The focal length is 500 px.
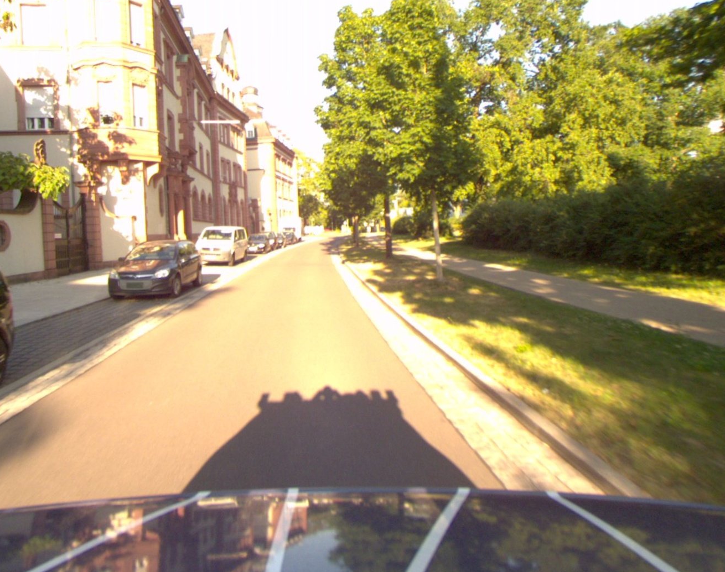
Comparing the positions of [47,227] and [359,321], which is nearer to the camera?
[359,321]

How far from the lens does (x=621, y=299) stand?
8910 millimetres

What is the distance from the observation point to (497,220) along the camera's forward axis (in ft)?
73.6

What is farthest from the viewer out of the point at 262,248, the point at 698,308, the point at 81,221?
the point at 262,248

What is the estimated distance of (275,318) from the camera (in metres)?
9.81

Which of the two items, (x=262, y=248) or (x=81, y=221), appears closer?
(x=81, y=221)

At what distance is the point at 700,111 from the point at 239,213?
4937 cm

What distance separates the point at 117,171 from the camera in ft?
75.2

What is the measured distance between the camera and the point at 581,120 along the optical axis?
95.7 feet

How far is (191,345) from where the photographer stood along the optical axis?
299 inches

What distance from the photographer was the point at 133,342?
26.2 feet

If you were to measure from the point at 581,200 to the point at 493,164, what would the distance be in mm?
11738

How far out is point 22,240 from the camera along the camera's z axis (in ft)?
50.6

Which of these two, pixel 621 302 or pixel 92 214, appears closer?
pixel 621 302

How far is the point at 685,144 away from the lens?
5786cm

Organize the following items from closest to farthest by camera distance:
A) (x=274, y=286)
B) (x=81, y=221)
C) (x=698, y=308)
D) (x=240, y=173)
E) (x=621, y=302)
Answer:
(x=698, y=308) < (x=621, y=302) < (x=274, y=286) < (x=81, y=221) < (x=240, y=173)

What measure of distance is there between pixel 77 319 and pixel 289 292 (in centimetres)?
541

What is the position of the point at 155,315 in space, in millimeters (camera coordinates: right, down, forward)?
(-4539, 650, 10438)

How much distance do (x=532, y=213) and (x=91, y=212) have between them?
1846 cm

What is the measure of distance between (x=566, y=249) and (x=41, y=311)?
14.5 m

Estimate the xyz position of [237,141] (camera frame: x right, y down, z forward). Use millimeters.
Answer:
(-14638, -16467, 54551)

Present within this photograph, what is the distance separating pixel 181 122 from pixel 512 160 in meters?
21.0

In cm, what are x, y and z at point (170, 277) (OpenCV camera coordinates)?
(-490, -22, 1214)
